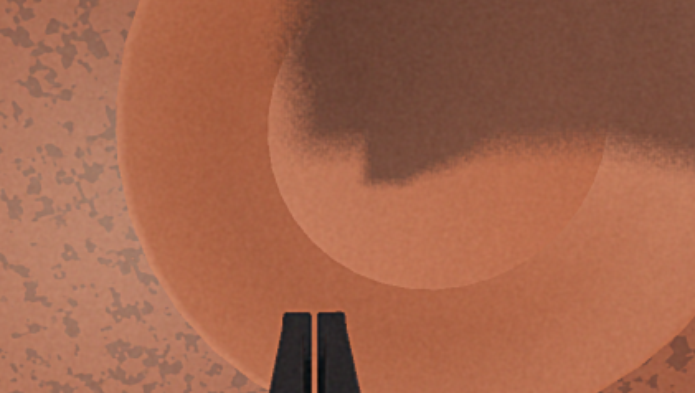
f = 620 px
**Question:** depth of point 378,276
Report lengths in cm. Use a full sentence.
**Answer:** The distance between the lens and point 378,276 is 21.3 centimetres.

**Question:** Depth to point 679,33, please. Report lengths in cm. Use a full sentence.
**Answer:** Seen from the camera, point 679,33 lies at a depth of 18.4 centimetres.

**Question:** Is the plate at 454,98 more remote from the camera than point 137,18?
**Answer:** Yes.

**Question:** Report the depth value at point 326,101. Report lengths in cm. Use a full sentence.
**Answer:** Point 326,101 lies at roughly 19.3 centimetres from the camera.

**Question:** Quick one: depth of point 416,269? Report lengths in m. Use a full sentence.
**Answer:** From where the picture was taken, point 416,269 is about 0.213 metres away.

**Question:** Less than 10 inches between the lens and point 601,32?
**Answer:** Yes.

